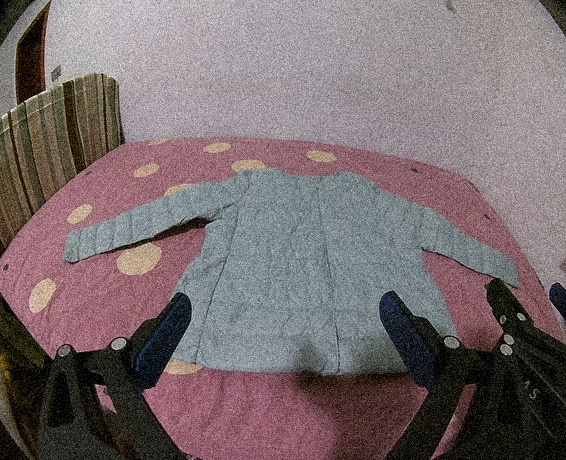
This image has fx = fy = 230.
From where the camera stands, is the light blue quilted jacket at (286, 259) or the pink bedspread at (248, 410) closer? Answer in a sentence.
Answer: Of the pink bedspread at (248, 410) and the light blue quilted jacket at (286, 259), the one nearer the lens is the pink bedspread.
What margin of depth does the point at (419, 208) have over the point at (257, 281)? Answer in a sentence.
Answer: Relative to the camera, the point at (419, 208) is deeper than the point at (257, 281) by 16.1 centimeters.
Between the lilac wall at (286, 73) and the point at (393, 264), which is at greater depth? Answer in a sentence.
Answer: Seen from the camera, of the lilac wall at (286, 73) and the point at (393, 264) the further one is the lilac wall at (286, 73).
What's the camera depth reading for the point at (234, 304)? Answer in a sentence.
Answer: The point at (234, 304) appears at a camera distance of 33.2 centimeters.
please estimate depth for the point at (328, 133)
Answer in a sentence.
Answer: The camera is separated from the point at (328, 133) by 86.9 centimeters.
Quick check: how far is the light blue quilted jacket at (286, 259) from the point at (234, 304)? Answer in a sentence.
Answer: Measured point to point, the light blue quilted jacket at (286, 259) and the point at (234, 304) are 12.6 centimeters apart.
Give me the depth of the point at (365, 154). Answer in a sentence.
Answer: By my estimate, the point at (365, 154) is 84.8 centimeters from the camera.
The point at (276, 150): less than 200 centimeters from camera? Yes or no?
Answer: yes
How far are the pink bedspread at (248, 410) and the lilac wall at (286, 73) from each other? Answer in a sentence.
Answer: distance from the pink bedspread at (248, 410) to the lilac wall at (286, 73) is roughly 98.1 centimeters
